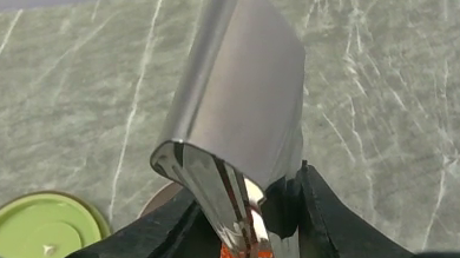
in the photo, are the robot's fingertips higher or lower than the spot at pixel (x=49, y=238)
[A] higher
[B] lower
[A] higher
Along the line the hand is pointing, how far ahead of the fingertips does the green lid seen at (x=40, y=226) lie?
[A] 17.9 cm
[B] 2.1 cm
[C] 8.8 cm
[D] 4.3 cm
[C] 8.8 cm
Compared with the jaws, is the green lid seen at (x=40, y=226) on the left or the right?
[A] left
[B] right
[A] left
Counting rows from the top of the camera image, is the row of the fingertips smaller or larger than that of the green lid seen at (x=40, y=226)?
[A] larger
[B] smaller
[B] smaller
